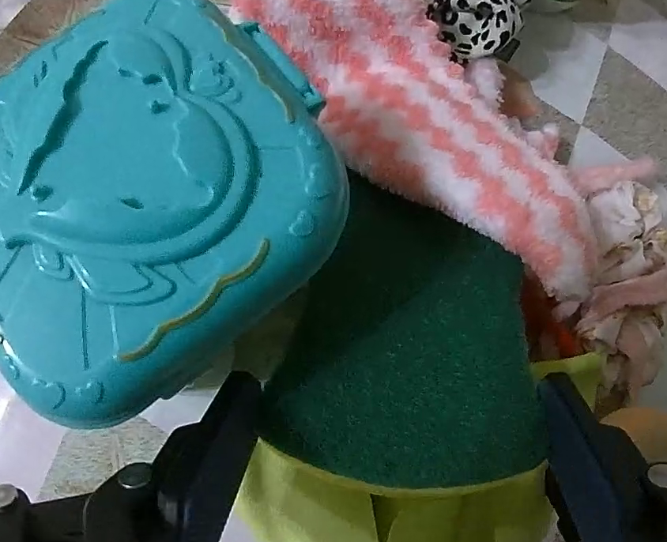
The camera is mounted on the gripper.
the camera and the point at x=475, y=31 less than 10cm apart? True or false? False.
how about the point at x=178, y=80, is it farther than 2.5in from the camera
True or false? True.
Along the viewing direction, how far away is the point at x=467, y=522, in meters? 0.119m.
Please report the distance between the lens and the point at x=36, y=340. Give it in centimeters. 7.4cm.
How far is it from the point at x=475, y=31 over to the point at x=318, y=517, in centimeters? 18.3cm.
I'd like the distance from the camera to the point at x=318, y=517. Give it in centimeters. 12.1cm.
